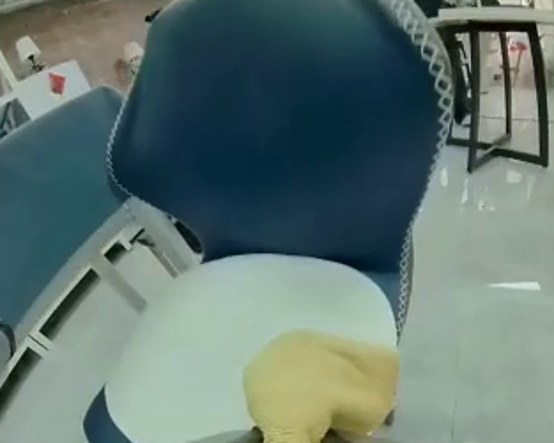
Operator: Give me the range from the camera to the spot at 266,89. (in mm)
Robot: 276 millimetres.
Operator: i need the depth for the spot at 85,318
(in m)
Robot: 1.538 metres.
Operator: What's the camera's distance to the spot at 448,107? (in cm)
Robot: 17.0 centimetres.
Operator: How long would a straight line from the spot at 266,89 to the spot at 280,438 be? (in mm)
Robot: 293 millimetres.
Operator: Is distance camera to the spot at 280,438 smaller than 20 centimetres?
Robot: Yep.
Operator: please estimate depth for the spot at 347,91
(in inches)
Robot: 8.8 inches.
